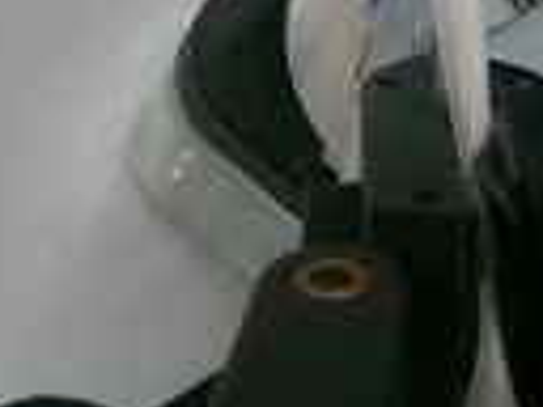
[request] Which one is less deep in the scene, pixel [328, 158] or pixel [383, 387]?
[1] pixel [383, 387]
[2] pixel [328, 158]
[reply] [1]
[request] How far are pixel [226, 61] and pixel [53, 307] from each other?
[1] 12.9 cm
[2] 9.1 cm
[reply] [2]
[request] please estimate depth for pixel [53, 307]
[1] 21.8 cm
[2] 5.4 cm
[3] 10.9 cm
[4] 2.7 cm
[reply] [1]
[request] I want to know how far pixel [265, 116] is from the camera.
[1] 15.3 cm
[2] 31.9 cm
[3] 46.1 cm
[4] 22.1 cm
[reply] [1]
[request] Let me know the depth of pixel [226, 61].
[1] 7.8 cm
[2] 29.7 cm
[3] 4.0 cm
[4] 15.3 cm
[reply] [4]
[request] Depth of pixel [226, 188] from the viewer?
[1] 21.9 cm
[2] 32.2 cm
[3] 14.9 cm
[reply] [1]
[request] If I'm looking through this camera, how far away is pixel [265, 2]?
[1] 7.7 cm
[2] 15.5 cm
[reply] [2]
